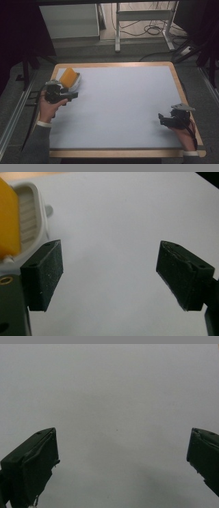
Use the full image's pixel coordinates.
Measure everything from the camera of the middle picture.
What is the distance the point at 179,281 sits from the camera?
8.7 cm

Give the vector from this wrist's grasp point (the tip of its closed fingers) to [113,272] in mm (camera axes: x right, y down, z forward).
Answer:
(3, 20, 113)

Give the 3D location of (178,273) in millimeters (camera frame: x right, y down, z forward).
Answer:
(40, 12, 88)

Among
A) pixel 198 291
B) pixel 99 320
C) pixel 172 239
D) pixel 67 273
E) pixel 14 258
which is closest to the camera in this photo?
pixel 198 291

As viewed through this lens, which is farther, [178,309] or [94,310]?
[178,309]

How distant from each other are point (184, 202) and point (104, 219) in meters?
0.24

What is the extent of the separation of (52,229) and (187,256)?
0.690ft

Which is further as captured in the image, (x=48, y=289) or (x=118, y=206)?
(x=118, y=206)

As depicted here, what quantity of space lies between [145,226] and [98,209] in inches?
3.94

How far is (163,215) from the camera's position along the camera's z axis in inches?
13.33

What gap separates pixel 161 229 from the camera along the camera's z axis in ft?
1.02

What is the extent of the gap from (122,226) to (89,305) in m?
0.16

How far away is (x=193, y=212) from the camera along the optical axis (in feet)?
1.24

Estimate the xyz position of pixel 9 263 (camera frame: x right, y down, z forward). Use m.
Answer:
(-0.107, 0.011, 0.152)

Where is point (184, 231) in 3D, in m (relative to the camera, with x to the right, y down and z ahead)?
(0.159, -0.048, 0.326)

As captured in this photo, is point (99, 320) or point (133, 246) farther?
point (133, 246)

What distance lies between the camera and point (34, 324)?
6.35 inches

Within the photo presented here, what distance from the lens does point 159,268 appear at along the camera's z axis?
0.11m

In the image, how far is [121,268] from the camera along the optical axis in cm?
23.4

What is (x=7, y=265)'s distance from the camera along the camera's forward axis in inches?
6.04

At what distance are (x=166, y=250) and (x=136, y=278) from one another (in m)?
0.14

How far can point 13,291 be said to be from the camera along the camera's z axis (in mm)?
62

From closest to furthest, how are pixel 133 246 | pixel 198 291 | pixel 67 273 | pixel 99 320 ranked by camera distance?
pixel 198 291 < pixel 99 320 < pixel 67 273 < pixel 133 246

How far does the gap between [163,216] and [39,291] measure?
0.32 metres

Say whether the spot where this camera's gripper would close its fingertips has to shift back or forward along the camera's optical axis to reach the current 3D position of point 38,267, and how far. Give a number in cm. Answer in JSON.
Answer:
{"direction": "back", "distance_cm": 4.2}

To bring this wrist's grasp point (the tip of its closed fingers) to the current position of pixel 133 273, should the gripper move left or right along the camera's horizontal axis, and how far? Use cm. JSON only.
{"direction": "right", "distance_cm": 3.5}

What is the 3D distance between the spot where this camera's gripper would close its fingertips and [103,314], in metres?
0.10
